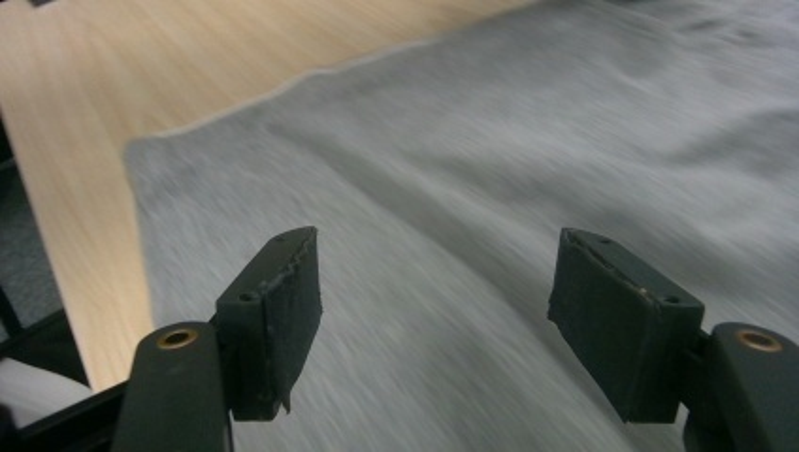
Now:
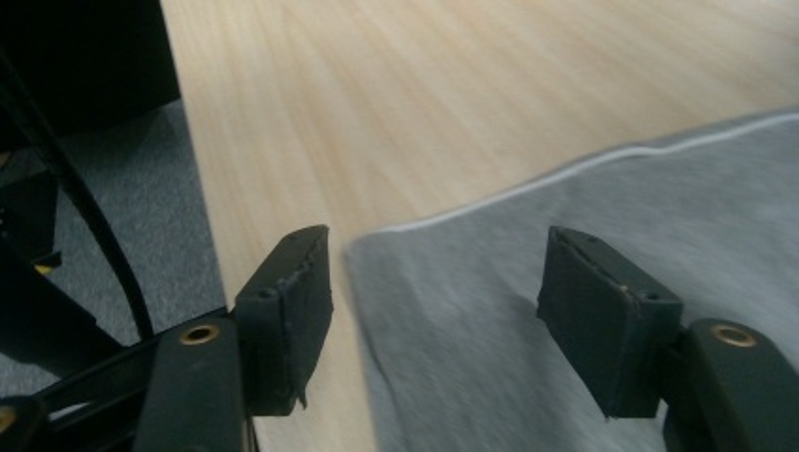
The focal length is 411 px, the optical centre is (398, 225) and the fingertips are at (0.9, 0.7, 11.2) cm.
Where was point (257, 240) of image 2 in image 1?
[66, 187]
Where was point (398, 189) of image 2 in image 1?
[162, 123]
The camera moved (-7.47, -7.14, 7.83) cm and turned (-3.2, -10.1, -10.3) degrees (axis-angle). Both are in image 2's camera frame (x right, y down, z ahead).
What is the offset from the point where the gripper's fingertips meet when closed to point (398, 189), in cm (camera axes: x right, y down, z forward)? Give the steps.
Match in image 1: (162, 123)
Lens distortion: small
Without the rotation = (162, 123) rotated by (3.2, 10.1, 10.3) degrees = (269, 75)
Parallax in x = 269 − 398 = -129 px
Pixels from centre = 269 − 398 = -129 px
Depth = (focal length × move right − pixels from centre × move ahead) / parallax = (411 × (-7.47) − (-129) × 7.83) / (-129) = (-3070.17 − (-1010.07)) / (-129) = -2060.1 / (-129) = 16.0 cm
Right of the camera = (x − centre x) × depth / focal length = (398 − 398) × 16.0 / 411 = 0.0 cm
Down from the camera = (y − centre y) × depth / focal length = (189 − 225) × 16.0 / 411 = -1.4 cm
Offset = (right, down, depth) − fingertips = (0.0, -1.4, 16.0) − (0.9, 0.7, 11.2) = (-0.9, -2.1, 4.8) cm
Would the fingertips close on that exact spot? no
